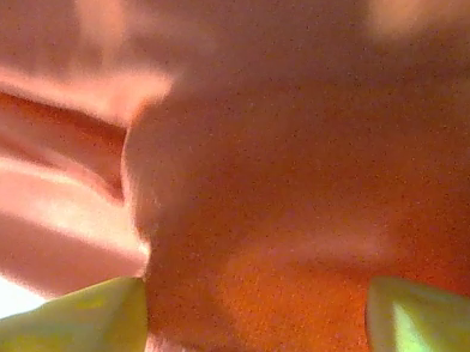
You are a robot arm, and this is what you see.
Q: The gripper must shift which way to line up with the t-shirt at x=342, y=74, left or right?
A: right
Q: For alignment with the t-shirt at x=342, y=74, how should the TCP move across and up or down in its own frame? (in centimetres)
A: right 1.7 cm, then up 4.1 cm
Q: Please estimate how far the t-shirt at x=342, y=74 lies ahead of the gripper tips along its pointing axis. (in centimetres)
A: around 1.8 cm
